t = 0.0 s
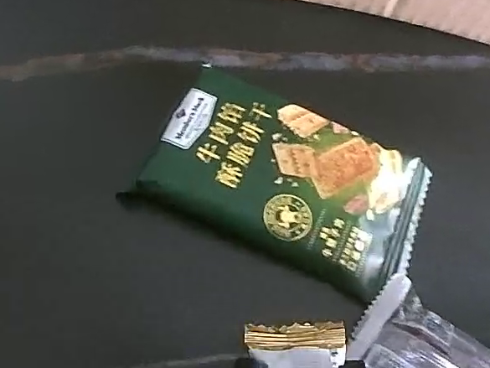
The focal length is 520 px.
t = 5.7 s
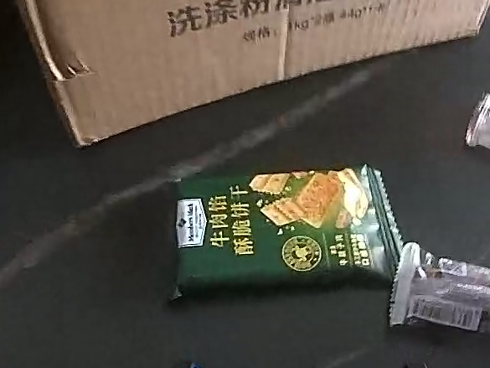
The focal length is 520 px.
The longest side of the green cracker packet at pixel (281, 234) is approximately 86 millimetres.
